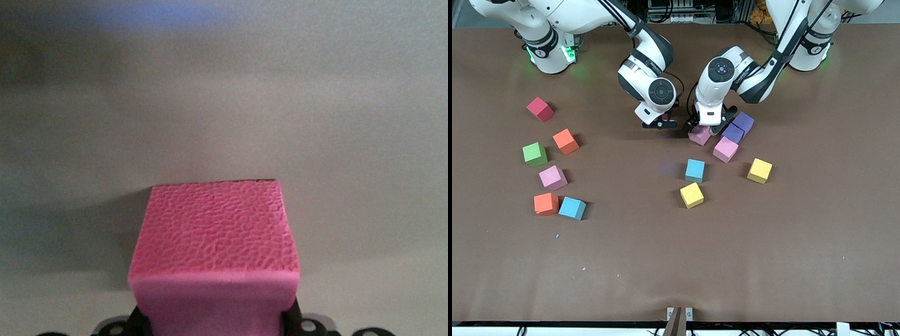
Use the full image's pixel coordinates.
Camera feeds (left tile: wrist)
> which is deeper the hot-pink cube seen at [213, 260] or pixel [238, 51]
Pixel [238, 51]
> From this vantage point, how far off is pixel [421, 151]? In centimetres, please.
16.3 centimetres
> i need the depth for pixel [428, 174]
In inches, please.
6.7 inches
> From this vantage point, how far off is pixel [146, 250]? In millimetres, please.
120 millimetres
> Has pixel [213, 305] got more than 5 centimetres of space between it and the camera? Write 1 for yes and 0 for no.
1
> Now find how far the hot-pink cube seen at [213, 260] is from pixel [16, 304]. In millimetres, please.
156 millimetres
